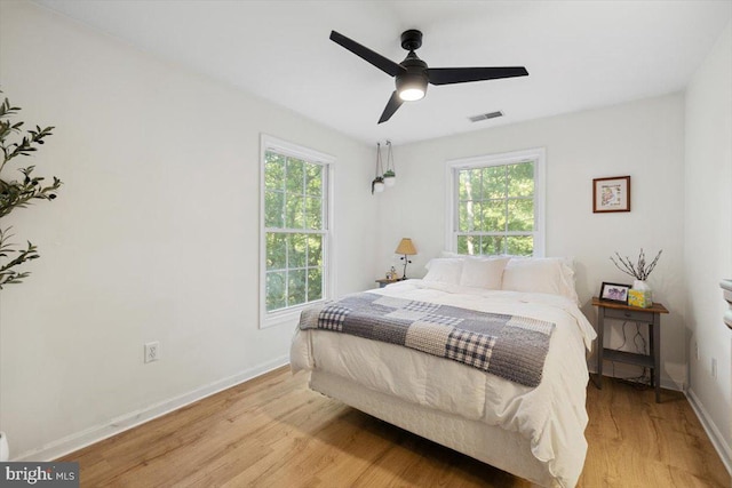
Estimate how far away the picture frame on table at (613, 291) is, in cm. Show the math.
Opposite edges: (600, 290), (628, 294)
Physical size ≈ 24.9 cm
Size in pixels = √((628 - 600)² + (294 - 290)²) = 28 px
Focal length ≈ 330 px
Depth = focal length · physical size / size in pixels = 330 · 24.9 / 28 = 293.5 cm
